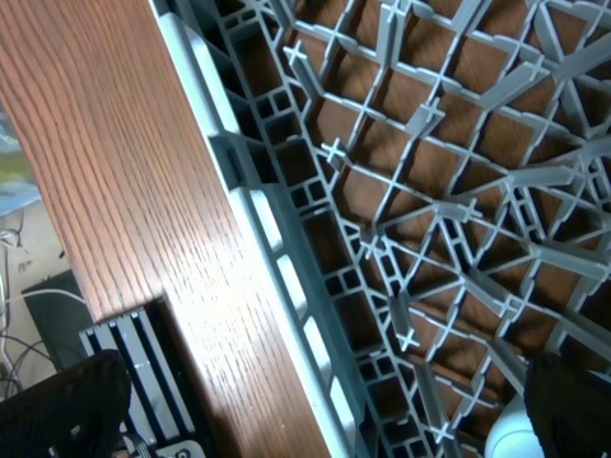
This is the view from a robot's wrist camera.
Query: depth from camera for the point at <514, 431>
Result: roughly 9.2 inches
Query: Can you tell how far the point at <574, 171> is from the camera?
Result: roughly 9.8 inches
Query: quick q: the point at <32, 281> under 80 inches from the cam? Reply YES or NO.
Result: YES
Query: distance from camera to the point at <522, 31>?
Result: roughly 10.4 inches
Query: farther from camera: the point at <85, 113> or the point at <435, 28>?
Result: the point at <85, 113>
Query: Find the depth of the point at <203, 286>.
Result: roughly 13.1 inches
